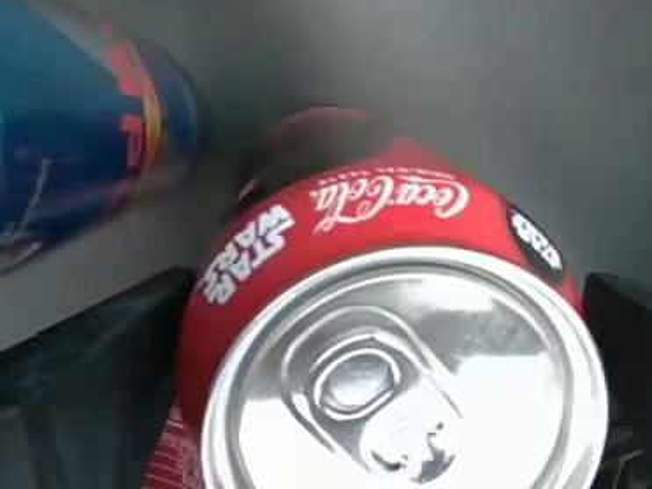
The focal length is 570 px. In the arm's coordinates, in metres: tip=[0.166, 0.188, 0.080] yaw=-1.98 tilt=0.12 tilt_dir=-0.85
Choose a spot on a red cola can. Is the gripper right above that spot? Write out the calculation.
Red cola can: at (389, 345)
Going straight down, the gripper lands at: (391, 288)
Error right in the image ≈ -0.005 m
Error up in the image ≈ 0.007 m, after correcting for the viewing angle (in raw pixels, the point is below the landing spot)
Image right, in the arm's axes = (cos(yaw), sin(yaw)) = (cos(-1.98), sin(-1.98)) = (-0.398, -0.917)
Image up, in the arm's axes = (-sin(yaw), cos(yaw)) = (0.917, -0.398)
Move = error right * image right + error up * image up = -0.005 * (-0.398, -0.917) + 0.007 * (0.917, -0.398) = (0.008, 0.002) m
Goal = tip + move = (0.166, 0.188) + (0.008, 0.002) = (0.174, 0.190) m
Distance to move = sqrt(0.008^2 + 0.002^2) = 0.008 m
Lined up (within 0.02 m)? 0.008 < 0.02, so yes
